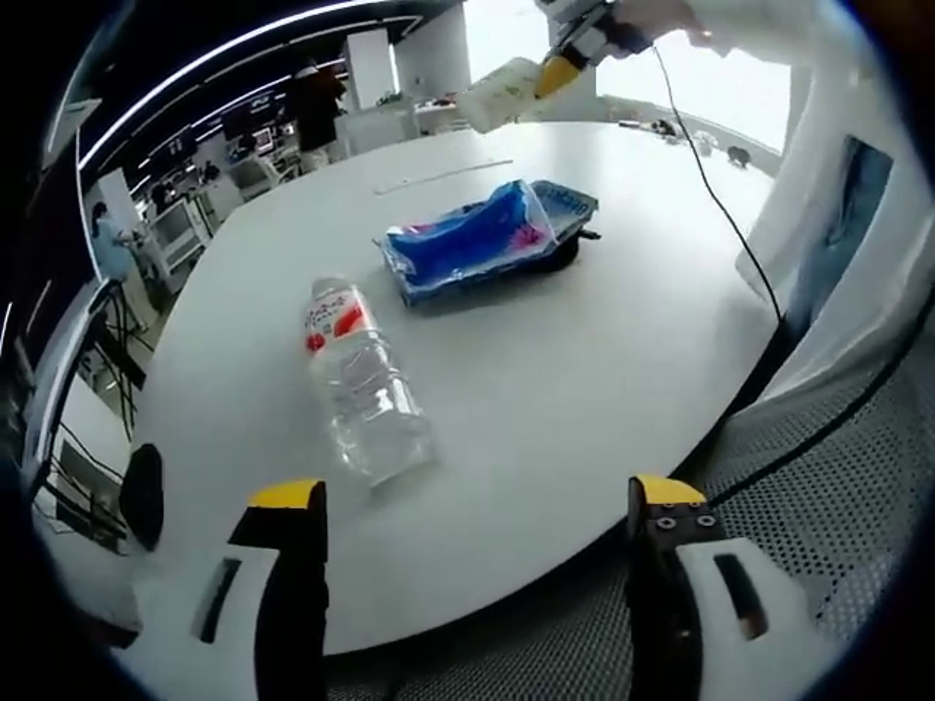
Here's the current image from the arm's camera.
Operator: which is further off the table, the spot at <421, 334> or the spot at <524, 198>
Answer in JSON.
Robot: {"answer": "spot at <524, 198>"}
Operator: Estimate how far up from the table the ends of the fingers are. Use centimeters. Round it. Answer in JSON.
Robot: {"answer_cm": 4}
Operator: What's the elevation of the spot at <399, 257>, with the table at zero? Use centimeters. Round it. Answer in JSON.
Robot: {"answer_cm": 4}
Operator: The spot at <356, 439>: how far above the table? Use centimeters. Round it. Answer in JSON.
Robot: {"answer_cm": 3}
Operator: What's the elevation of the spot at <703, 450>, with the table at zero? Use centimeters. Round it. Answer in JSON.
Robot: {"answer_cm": 0}
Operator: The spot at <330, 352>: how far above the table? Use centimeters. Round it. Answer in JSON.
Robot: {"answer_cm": 5}
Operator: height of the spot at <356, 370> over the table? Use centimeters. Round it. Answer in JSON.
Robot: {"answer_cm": 5}
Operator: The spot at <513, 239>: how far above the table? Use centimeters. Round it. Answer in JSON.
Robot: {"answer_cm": 4}
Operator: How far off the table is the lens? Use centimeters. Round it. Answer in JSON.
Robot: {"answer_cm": 17}
